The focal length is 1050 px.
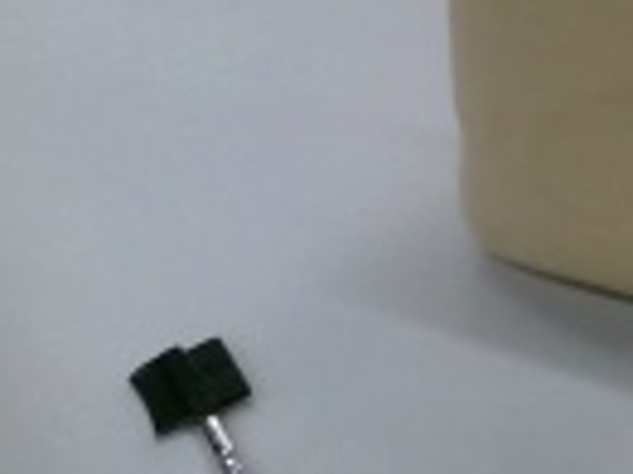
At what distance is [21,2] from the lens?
0.469m

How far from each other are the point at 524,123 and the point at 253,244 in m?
0.094

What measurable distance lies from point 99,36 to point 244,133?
110 mm

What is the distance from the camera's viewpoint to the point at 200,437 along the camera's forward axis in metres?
0.245

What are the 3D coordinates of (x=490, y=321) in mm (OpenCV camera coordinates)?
(44, 21, 264)

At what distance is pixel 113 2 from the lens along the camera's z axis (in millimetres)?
456

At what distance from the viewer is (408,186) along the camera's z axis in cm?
31.7

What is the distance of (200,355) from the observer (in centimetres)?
26.3

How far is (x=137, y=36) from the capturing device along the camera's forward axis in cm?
42.6

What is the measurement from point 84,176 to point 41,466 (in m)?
0.125

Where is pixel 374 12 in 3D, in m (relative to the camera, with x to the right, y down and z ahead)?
(0.023, -0.089, 0.415)

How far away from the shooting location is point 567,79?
0.227 meters

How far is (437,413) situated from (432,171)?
0.101m

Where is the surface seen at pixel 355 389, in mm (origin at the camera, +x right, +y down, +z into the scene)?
(9, 36, 252)

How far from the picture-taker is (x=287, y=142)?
346 millimetres

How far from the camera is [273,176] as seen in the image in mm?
331
